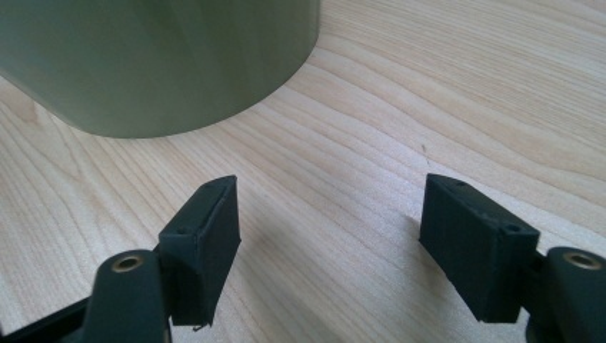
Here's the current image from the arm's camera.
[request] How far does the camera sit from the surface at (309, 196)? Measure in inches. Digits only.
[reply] 4.6
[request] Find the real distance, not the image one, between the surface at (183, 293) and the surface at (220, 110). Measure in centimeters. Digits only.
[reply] 9.1
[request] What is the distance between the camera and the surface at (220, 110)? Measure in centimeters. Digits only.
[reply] 13.8
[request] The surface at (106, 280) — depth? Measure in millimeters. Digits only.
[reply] 56
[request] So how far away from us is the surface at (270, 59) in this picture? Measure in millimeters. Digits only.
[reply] 134
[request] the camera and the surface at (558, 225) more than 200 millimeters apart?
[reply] no
